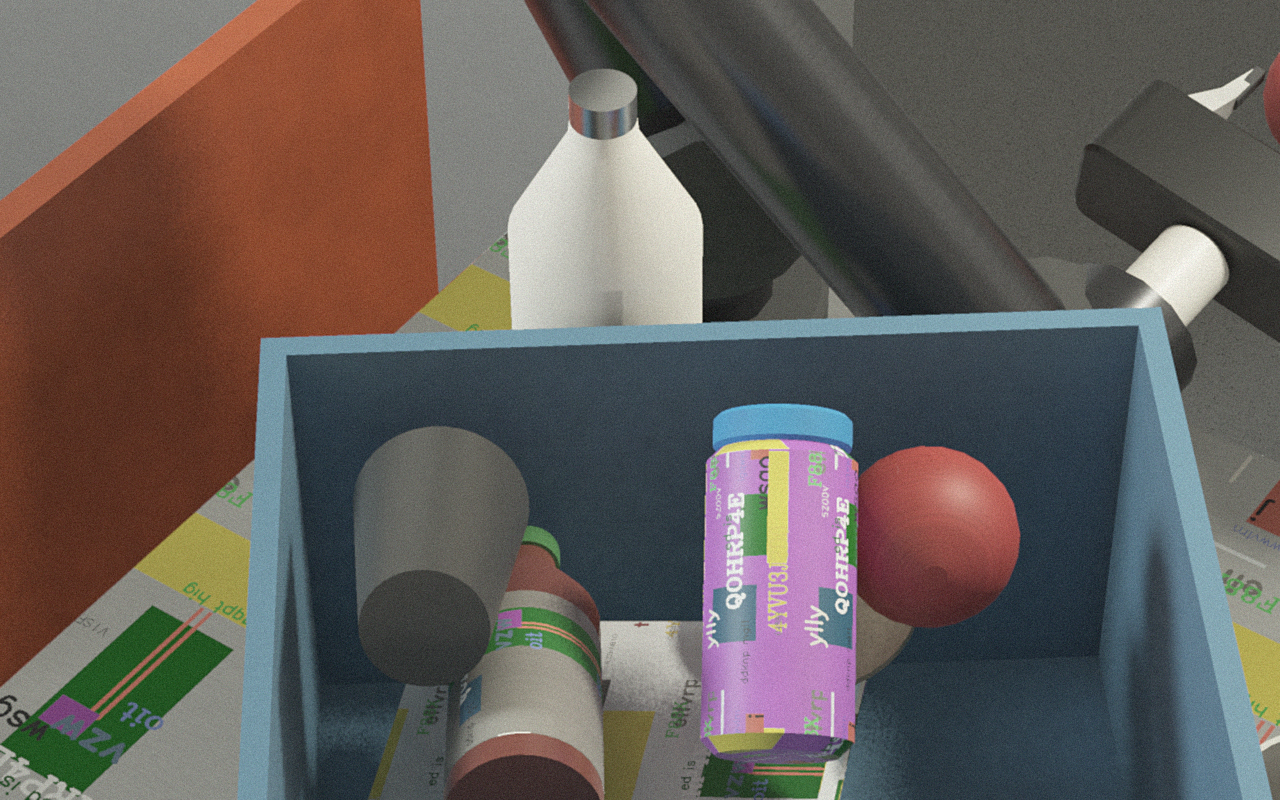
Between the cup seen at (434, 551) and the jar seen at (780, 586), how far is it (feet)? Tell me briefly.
I'd say 0.5 ft.
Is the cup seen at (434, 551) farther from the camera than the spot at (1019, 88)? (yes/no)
no
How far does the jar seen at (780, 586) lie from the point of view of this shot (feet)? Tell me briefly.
The jar seen at (780, 586) sits about 4.7 ft away.
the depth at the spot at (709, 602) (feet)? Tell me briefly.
The camera is 4.8 ft from the spot at (709, 602).
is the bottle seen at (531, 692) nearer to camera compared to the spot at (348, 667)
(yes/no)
yes
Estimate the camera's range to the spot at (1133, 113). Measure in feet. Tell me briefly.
Around 5.9 ft.
